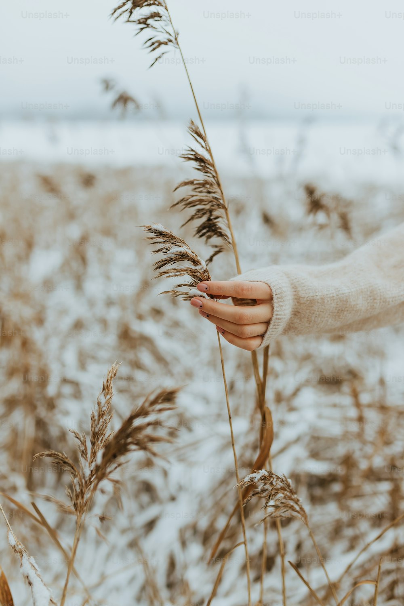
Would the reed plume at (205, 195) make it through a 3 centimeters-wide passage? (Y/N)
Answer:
N
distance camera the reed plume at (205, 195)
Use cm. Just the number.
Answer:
56.6
